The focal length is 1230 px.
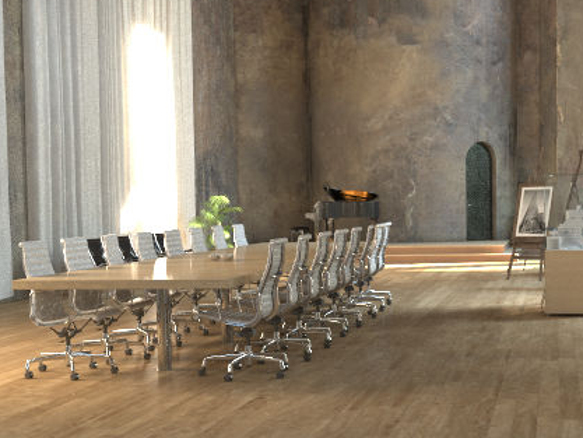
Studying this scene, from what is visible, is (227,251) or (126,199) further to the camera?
(126,199)

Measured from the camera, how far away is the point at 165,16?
77.0 feet

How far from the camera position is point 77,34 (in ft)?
62.2

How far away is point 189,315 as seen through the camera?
12.9 metres

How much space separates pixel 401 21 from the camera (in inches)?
1098

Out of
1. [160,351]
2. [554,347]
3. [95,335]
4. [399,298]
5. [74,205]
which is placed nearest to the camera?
[160,351]

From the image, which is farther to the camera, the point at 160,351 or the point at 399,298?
the point at 399,298

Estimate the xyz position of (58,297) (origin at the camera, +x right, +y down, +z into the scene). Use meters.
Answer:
(-1.81, 0.61, 9.65)

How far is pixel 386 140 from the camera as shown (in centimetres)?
2805

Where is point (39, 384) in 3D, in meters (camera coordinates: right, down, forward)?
(-1.82, 1.20, 8.98)

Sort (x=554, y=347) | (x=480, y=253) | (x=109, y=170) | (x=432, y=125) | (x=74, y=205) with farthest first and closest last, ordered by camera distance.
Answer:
(x=432, y=125)
(x=480, y=253)
(x=109, y=170)
(x=74, y=205)
(x=554, y=347)

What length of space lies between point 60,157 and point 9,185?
1.33 m

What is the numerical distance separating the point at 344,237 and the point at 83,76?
8522 millimetres

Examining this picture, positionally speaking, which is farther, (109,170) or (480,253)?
(480,253)

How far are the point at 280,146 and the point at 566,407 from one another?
22.3 metres

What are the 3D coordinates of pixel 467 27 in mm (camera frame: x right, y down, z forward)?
(4013, -4339, 28040)

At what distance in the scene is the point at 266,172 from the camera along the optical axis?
96.0 ft

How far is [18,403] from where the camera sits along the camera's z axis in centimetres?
810

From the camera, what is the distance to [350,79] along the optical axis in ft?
93.4

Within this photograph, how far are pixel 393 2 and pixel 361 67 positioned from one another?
1.63 meters

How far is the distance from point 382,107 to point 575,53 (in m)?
7.75

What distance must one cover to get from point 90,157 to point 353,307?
640 cm

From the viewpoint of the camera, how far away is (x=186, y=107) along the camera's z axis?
24.6 meters
